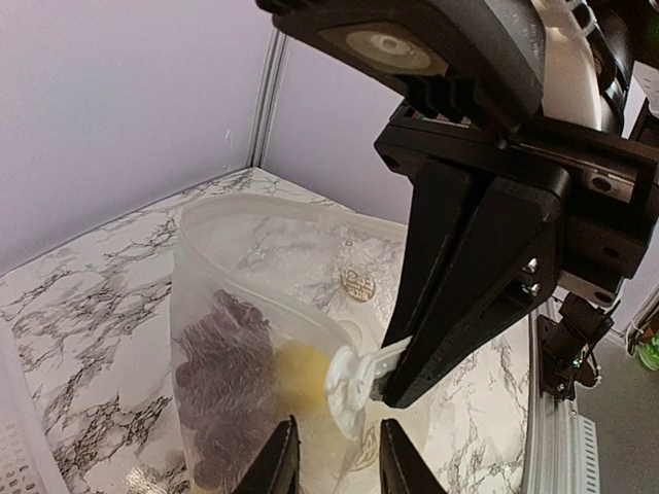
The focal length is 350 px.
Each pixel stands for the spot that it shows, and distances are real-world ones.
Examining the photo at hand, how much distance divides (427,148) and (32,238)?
56.4cm

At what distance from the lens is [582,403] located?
16.52 inches

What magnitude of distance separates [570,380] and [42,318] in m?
0.739

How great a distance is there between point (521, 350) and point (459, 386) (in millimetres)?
167

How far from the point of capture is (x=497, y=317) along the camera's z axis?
118 millimetres

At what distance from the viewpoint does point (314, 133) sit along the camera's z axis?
2.519 feet

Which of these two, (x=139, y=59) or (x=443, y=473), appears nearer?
(x=443, y=473)

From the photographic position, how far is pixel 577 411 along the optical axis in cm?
40.6

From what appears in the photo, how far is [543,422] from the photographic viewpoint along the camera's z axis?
0.381 meters

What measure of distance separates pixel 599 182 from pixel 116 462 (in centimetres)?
37.4

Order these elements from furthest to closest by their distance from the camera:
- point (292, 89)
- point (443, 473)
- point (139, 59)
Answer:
point (292, 89) > point (139, 59) > point (443, 473)

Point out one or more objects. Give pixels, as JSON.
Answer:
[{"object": "grapes", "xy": [221, 396]}]

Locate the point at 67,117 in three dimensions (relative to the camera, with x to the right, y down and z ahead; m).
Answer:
(-0.385, -0.196, 0.370)

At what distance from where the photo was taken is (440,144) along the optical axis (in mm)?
107

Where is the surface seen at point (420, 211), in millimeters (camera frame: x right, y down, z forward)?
(26, -13, 106)

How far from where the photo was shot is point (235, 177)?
75.2 cm

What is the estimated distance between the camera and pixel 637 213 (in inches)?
2.93

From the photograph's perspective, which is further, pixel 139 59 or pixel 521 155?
pixel 139 59
